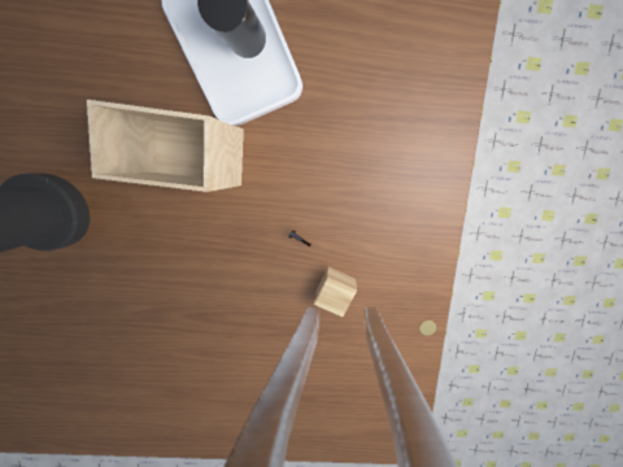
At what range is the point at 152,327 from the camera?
42.3 centimetres

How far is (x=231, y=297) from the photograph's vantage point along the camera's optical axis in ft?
1.32

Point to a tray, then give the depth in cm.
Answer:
(232,74), 33.5 cm

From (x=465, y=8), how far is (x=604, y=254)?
3.858 ft

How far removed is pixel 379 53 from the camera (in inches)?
12.35

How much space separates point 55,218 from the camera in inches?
14.50

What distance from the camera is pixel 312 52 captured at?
322 millimetres

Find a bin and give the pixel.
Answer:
(164, 147)

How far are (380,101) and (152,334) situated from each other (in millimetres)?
419

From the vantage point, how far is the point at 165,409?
453 millimetres

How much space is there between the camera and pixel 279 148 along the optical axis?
13.79 inches

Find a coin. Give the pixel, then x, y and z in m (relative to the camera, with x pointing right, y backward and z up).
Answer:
(427,327), at (0.162, -0.379, -0.128)

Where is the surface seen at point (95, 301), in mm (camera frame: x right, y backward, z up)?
(-273, -423, -88)

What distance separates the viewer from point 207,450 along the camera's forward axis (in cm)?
46.4

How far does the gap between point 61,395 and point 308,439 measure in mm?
352

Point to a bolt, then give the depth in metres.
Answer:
(299, 238), 0.364 metres

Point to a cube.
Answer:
(335, 292)

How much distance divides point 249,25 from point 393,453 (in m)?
0.58

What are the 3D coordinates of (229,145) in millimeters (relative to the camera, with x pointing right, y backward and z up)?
(-81, -315, 91)

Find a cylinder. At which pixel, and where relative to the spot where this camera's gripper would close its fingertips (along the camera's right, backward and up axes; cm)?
(235,25), offset (-8.0, -11.2, 22.4)
